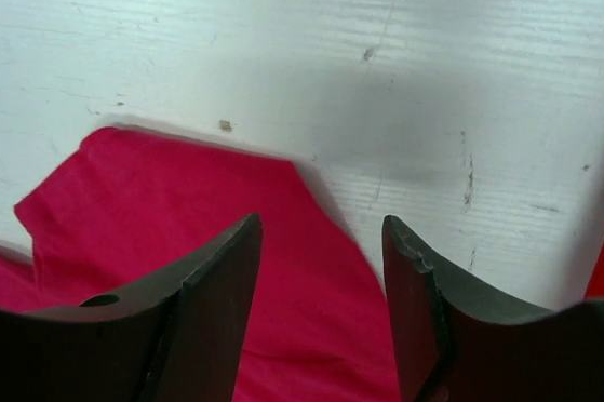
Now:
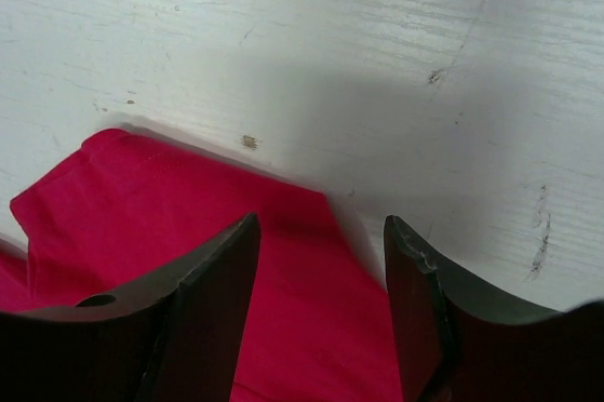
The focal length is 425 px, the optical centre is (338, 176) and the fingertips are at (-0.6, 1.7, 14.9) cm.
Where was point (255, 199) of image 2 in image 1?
[235, 174]
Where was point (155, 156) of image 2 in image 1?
[144, 147]
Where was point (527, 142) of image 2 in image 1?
[444, 97]
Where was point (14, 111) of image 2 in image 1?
[13, 124]
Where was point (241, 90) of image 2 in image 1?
[215, 82]
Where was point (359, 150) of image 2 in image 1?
[315, 121]
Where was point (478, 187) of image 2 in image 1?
[412, 139]
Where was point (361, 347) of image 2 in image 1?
[338, 293]
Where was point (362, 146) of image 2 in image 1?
[317, 117]
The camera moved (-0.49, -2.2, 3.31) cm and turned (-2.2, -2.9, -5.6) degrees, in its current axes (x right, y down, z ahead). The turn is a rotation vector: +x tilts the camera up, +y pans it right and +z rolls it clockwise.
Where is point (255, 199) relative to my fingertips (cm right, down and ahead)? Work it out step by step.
In image 1: (235, 174)
Lens distortion: small
Without the rotation = (235, 174) rotated by (2.2, 2.9, 5.6) degrees = (259, 149)
Disparity in y = 149 - 199 = -50 px
Pixels from centre = 149 - 176 = -27 px
Depth = (focal length · move down - pixels from centre · move ahead) / disparity = (425 · (-2.2) - (-27) · 3.31) / (-50) = (-935 - (-89.37)) / (-50) = -845.63 / (-50) = 16.9 cm
Right of the camera = (x - centre x) · depth / focal length = (255 - 338) · 16.9 / 425 = -3.3 cm
Down from the camera = (y - centre y) · depth / focal length = (199 - 176) · 16.9 / 425 = 0.9 cm
From the fingertips = (right, down, depth) - fingertips = (-3.3, 0.9, 16.9) - (-0.6, 1.7, 14.9) = (-2.7, -0.8, 2.0) cm
Would closing now pinch that exact spot? no
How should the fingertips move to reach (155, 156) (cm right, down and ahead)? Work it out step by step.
In image 1: (144, 147)
Lens distortion: small
Without the rotation = (144, 147) rotated by (2.2, 2.9, 5.6) degrees = (173, 114)
Disparity in y = 114 - 156 = -42 px
Pixels from centre = 114 - 176 = -62 px
Depth = (focal length · move down - pixels from centre · move ahead) / disparity = (425 · (-2.2) - (-62) · 3.31) / (-42) = (-935 - (-205.22)) / (-42) = -729.78 / (-42) = 17.4 cm
Right of the camera = (x - centre x) · depth / focal length = (155 - 338) · 17.4 / 425 = -7.5 cm
Down from the camera = (y - centre y) · depth / focal length = (156 - 176) · 17.4 / 425 = -0.8 cm
From the fingertips = (right, down, depth) - fingertips = (-7.5, -0.8, 17.4) - (-0.6, 1.7, 14.9) = (-6.9, -2.5, 2.5) cm
Would closing now pinch that exact spot? no
